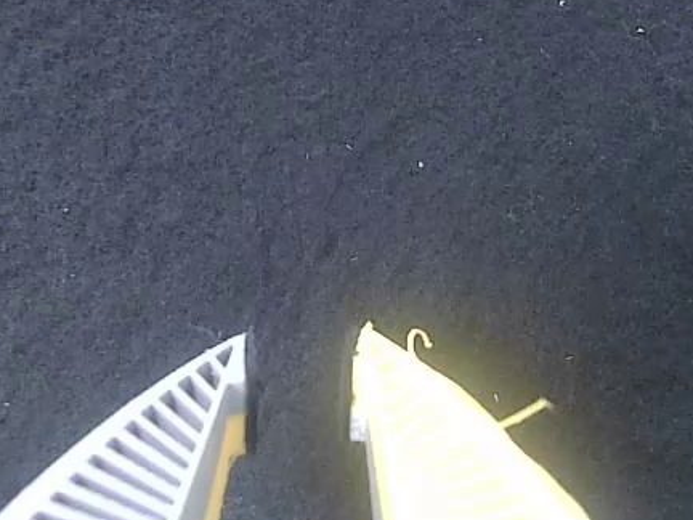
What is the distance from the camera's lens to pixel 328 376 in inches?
6.60

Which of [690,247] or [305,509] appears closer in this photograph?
[305,509]

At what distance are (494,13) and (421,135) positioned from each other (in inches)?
1.85

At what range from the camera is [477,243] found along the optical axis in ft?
0.60

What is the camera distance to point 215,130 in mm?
192

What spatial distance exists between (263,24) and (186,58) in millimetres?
24

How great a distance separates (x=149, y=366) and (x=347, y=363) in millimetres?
45

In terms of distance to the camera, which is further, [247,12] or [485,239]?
[247,12]

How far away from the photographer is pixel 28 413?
0.530 ft

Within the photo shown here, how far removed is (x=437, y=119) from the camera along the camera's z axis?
0.20 meters

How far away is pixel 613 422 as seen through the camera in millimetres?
166

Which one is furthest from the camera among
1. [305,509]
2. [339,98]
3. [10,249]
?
[339,98]

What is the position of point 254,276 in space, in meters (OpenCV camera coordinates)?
(-0.022, 0.004, 0.176)

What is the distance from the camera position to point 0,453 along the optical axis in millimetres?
158

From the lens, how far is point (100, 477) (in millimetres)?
96

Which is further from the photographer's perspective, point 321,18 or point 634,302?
point 321,18

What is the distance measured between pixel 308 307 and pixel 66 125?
0.268 feet

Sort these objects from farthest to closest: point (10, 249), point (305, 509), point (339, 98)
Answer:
point (339, 98)
point (10, 249)
point (305, 509)

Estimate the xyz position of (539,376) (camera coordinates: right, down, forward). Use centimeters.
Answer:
(4.4, 2.7, 17.0)

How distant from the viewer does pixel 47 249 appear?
0.580 ft

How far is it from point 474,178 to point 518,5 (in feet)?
0.20

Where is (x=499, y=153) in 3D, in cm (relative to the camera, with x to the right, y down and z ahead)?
(4.0, -2.8, 19.2)

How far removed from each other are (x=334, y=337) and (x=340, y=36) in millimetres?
88
